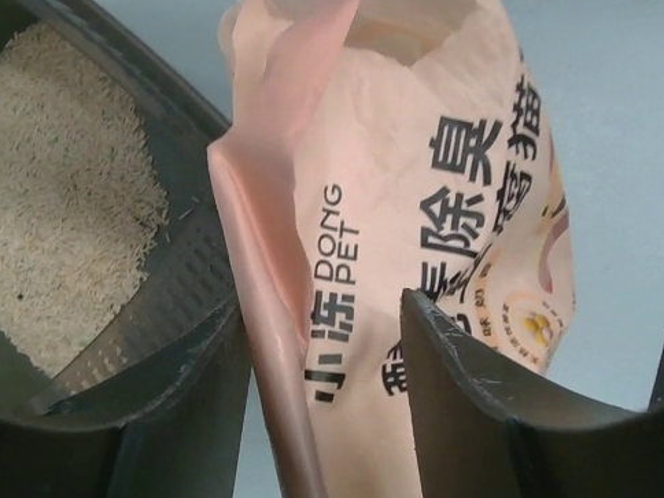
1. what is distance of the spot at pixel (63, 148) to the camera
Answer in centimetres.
43 centimetres.
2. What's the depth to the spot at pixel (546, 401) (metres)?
0.08 metres.
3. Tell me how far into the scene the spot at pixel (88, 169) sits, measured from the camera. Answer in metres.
0.43 metres.
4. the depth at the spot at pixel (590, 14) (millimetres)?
371 millimetres.
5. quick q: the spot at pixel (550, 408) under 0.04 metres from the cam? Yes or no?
No.
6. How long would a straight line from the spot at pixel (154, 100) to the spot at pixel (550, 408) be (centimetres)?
31 centimetres.
